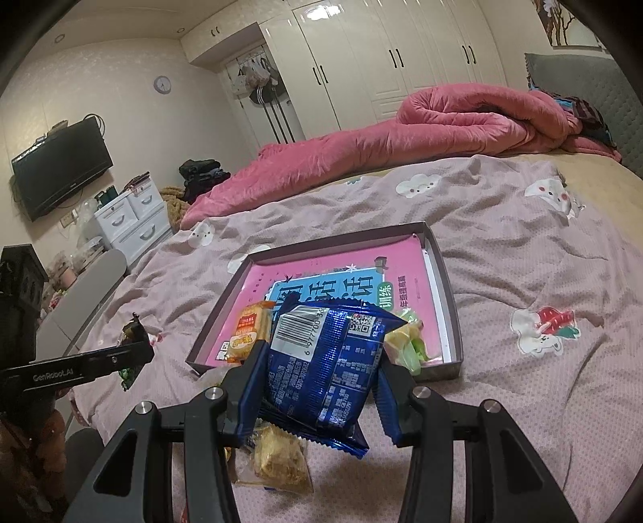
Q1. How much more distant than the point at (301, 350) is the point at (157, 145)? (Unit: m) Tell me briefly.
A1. Depth difference is 1.56 meters.

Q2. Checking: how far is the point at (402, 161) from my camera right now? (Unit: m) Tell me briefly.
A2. Looks like 0.65 meters.

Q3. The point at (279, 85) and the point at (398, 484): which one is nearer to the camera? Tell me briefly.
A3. The closer one is the point at (398, 484).

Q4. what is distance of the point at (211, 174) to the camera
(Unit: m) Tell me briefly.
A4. That's 1.96 meters.

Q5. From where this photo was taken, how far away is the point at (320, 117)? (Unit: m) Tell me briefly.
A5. Estimated at 2.17 meters.

